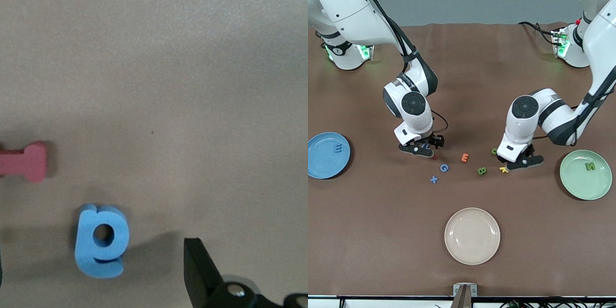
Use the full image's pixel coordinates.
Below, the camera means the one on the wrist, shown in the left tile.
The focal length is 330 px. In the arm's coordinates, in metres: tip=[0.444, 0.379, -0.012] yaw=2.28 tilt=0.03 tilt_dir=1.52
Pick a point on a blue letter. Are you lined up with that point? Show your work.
Blue letter: pixel (102, 241)
Going straight down, the gripper lands at: (91, 246)
Offset right in the picture ≈ 0.005 m
Offset up in the picture ≈ 0.006 m
Picture right, in the arm's axes = (cos(yaw), sin(yaw)) = (cos(2.28), sin(2.28)) = (-0.651, 0.759)
Picture up, in the arm's axes = (-sin(yaw), cos(yaw)) = (-0.759, -0.651)
Move = offset right × picture right + offset up × picture up = 0.005 × (-0.651, 0.759) + 0.006 × (-0.759, -0.651) = (-0.008, 0.000) m
Goal = tip + move = (0.444, 0.379) + (-0.008, 0.000) = (0.436, 0.379) m
Length of the move = √((-0.008)² + 0.000²) = 0.008 m
Lined up (within 0.02 m)? 0.008 < 0.02, so yes
